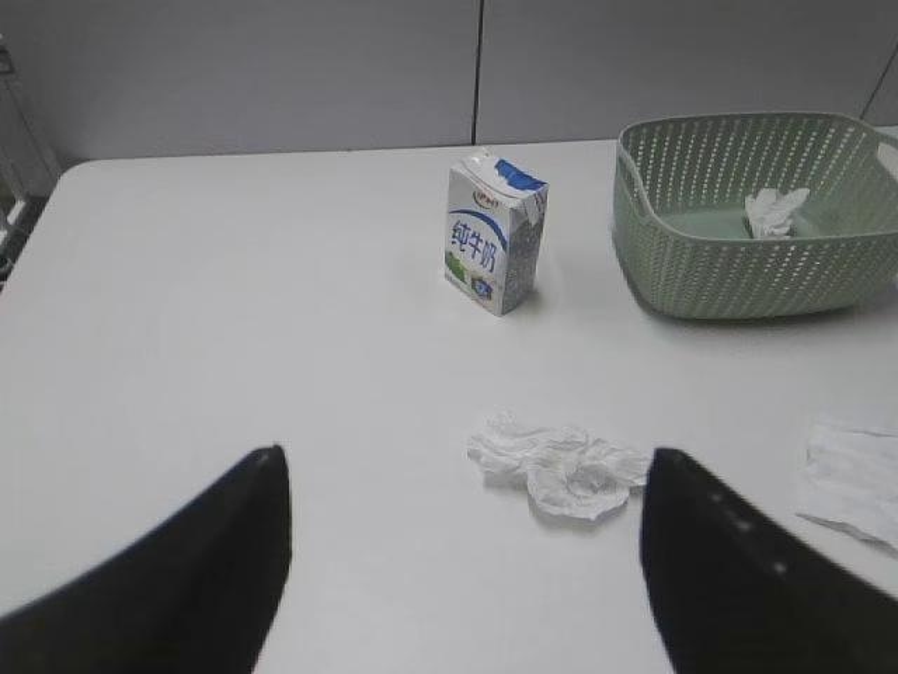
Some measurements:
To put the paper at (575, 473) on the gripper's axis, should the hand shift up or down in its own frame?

down

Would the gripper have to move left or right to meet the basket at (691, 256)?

right

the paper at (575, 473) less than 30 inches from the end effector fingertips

yes

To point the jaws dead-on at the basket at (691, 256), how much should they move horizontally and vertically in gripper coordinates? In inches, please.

6.1 inches right and 2.0 inches down

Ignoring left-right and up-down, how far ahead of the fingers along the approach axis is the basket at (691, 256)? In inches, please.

13.6 inches

